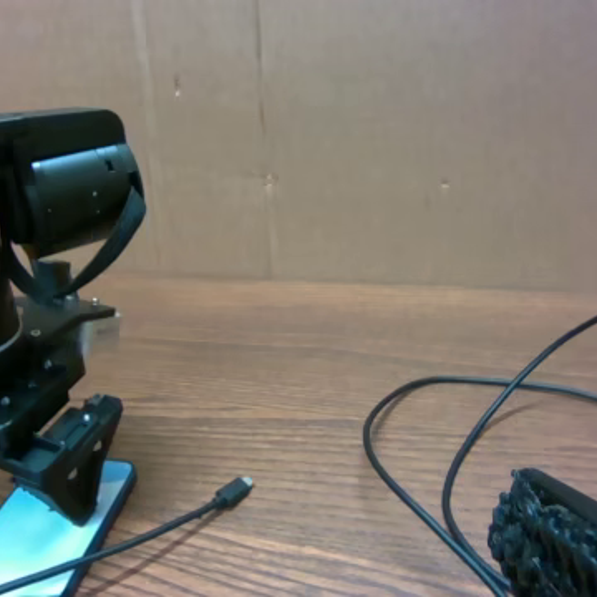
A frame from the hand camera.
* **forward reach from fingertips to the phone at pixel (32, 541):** 15 centimeters
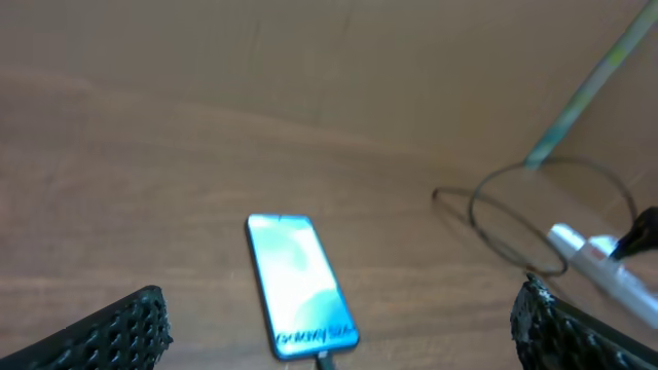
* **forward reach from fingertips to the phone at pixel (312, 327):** 12 centimeters
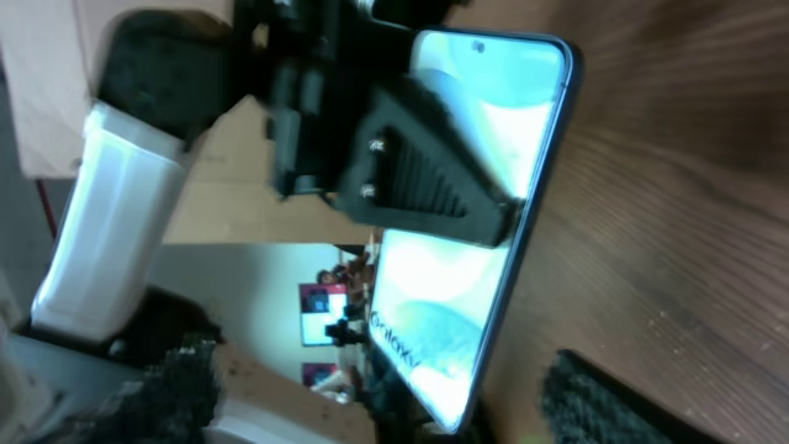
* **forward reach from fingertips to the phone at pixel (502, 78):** 7 centimeters
